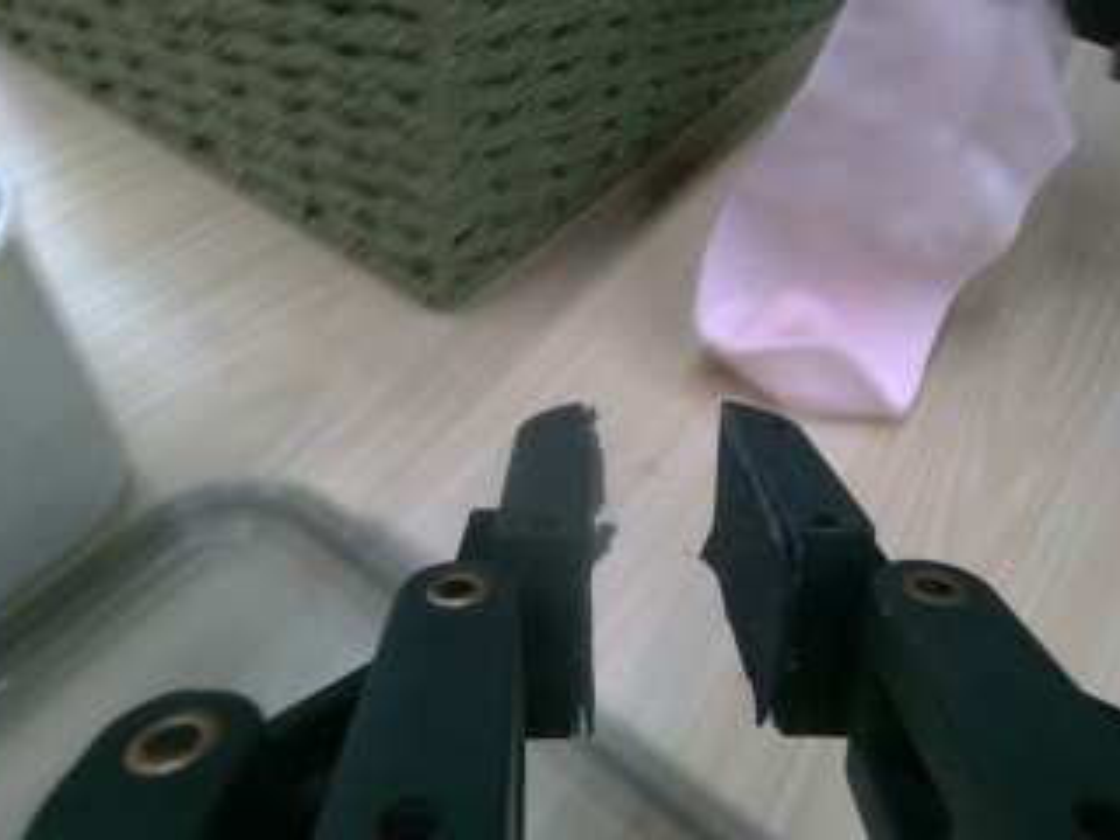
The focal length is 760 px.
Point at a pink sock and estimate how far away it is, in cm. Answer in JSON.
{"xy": [918, 141], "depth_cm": 20.4}
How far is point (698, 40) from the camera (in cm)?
27.7
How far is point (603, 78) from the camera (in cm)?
23.5
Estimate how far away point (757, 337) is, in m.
0.22
